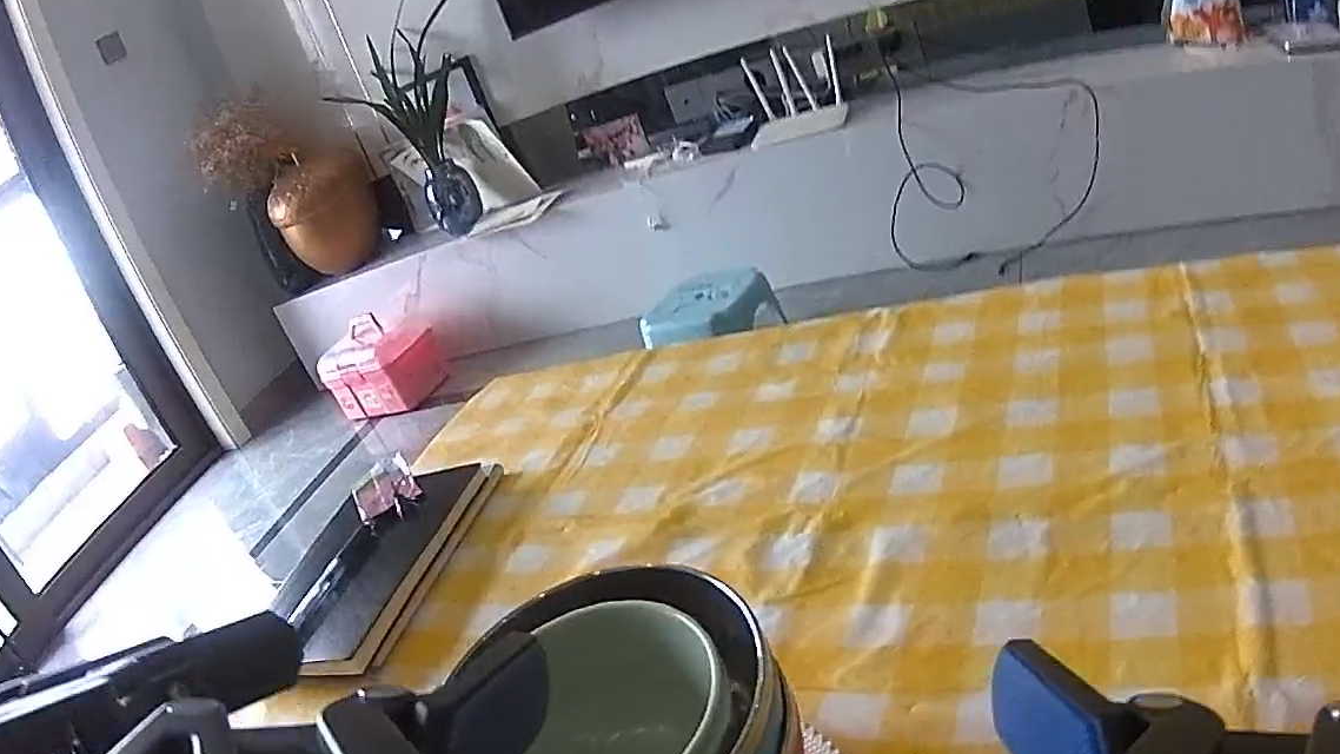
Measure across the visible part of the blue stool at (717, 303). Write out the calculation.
True span ~ 24.3 cm
Edges: (643, 317), (773, 294)
Span in pixels = sqrt((773 - 643)**2 + (317 - 294)**2) = 132 px
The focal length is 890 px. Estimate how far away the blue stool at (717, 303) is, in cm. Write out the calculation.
Depth = focal length * true span / span in pixels = 890 * 24.3 / 132 = 163.8 cm
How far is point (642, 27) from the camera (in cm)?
185.7
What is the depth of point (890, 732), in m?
0.353
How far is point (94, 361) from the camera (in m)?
2.172
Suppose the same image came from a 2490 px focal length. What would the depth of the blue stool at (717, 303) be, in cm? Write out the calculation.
Depth = focal length * true span / span in pixels = 2490 * 24.3 / 132 = 458.4 cm
